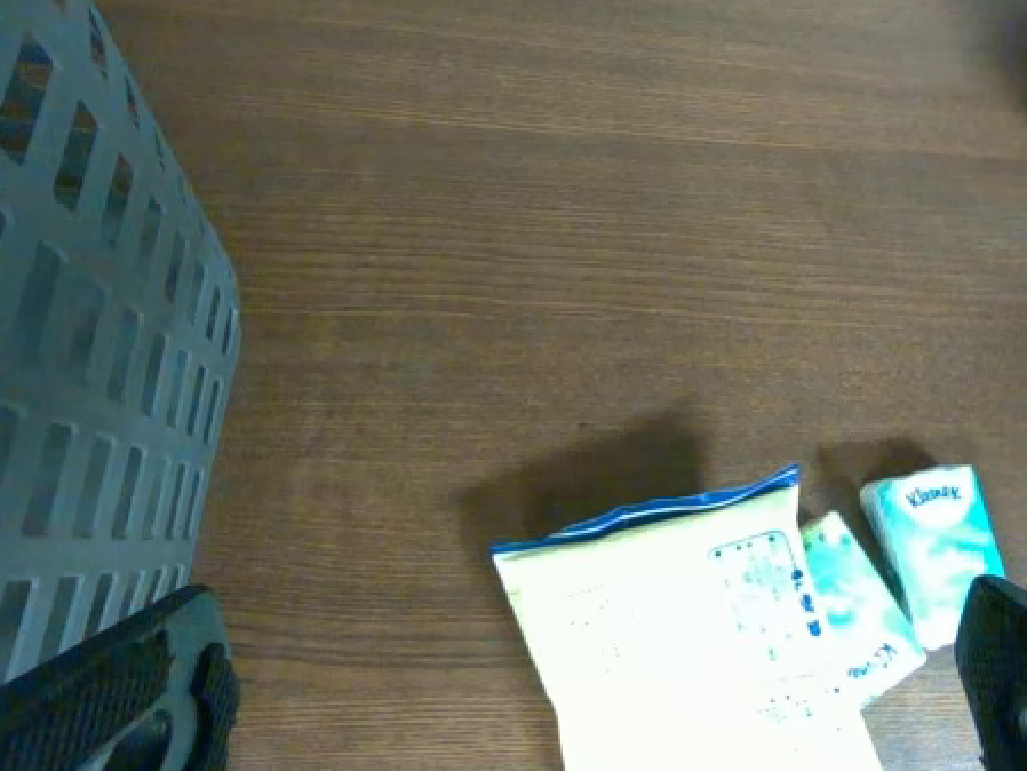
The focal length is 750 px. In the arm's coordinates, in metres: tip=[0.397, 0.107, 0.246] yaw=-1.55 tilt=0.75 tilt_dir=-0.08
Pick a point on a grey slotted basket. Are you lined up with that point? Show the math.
Grey slotted basket: pixel (53, 298)
Where the gripper would land if lowered straight down: (542, 591)
Gap right in the image ≈ -0.130 m
Gap up in the image ≈ 0.072 m
Image right, in the arm's axes = (cos(yaw), sin(yaw)) = (cos(-1.55), sin(-1.55)) = (0.021, -1.000)
Image up, in the arm's axes = (-sin(yaw), cos(yaw)) = (1.000, 0.021)
Move = gap right × image right + gap up × image up = -0.130 × (0.021, -1.000) + 0.072 × (1.000, 0.021) = (0.069, 0.132) m
Goal = tip + move = (0.397, 0.107) + (0.069, 0.132) = (0.466, 0.239) m
Distance to move = √(0.069² + 0.132²) = 0.149 m
Lined up (within 0.02 m)? 0.149 ≥ 0.02, so no
